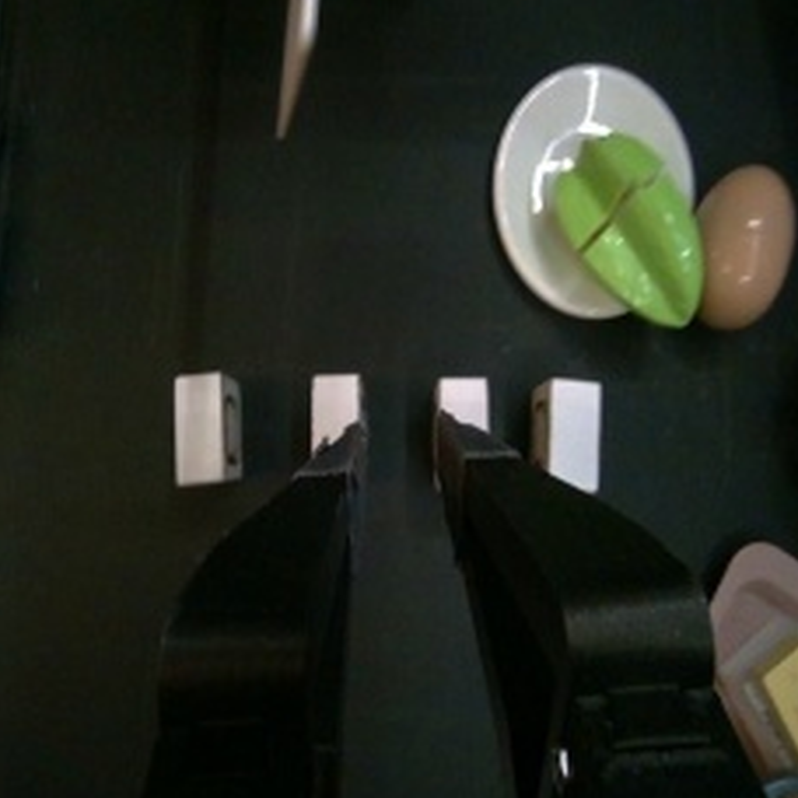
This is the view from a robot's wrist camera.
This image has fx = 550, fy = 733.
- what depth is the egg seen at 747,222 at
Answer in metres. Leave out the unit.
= 0.231
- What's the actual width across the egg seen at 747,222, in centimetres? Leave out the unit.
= 3.7
